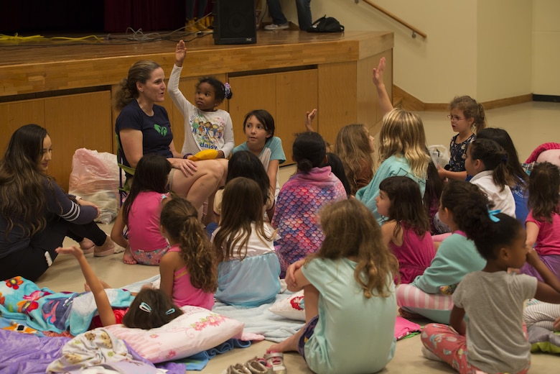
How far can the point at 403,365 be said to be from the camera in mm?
2803

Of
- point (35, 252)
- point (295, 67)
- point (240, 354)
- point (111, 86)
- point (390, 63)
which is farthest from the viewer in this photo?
point (390, 63)

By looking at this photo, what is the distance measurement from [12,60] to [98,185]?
3.38ft

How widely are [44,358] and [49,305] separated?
1.68 feet

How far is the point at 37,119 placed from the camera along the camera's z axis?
487 centimetres

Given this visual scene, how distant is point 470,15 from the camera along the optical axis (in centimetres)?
904

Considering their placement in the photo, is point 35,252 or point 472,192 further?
point 35,252

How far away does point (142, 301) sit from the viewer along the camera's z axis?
281cm

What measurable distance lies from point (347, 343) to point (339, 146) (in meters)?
1.94

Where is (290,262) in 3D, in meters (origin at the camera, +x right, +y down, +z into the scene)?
(0.05, 0.37, 3.71)

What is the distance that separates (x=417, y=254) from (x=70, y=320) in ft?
4.94

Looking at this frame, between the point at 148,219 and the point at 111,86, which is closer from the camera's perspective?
the point at 148,219

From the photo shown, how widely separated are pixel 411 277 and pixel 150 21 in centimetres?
704

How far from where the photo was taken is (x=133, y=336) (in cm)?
273

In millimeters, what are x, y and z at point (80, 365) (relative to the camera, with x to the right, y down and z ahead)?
(-654, 586, 2482)

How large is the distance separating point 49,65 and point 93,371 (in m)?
2.92

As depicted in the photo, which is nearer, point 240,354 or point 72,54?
point 240,354

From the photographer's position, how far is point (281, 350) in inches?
114

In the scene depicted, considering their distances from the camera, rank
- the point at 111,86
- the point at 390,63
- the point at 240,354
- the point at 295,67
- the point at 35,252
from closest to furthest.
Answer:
the point at 240,354 → the point at 35,252 → the point at 111,86 → the point at 295,67 → the point at 390,63

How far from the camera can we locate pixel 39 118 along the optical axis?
16.0 ft

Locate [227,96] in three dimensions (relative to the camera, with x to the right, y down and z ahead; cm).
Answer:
(-34, -59, 489)

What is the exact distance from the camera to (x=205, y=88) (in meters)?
4.76

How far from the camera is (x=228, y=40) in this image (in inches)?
253
